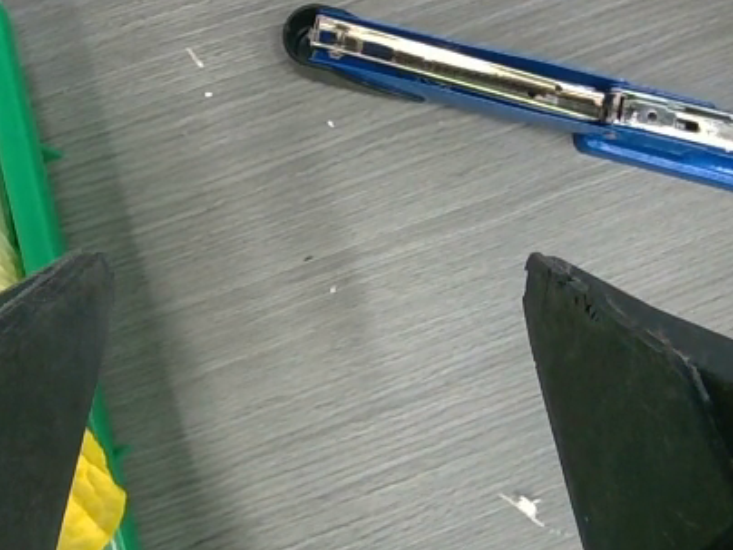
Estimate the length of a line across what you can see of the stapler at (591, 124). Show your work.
True span ≈ 3.6 cm
Opposite edges: (584, 153), (604, 76)
Span in the image = √((604 − 584)² + (153 − 76)²) = 80 px
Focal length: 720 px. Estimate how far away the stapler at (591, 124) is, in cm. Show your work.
Distance = focal length × true span / span in the image = 720 × 3.6 / 80 = 32.4 cm
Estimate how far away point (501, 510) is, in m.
0.304
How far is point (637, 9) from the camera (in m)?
0.332
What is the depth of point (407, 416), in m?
0.306
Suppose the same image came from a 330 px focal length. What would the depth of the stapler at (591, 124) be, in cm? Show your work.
Distance = focal length × true span / span in the image = 330 × 3.6 / 80 = 14.8 cm
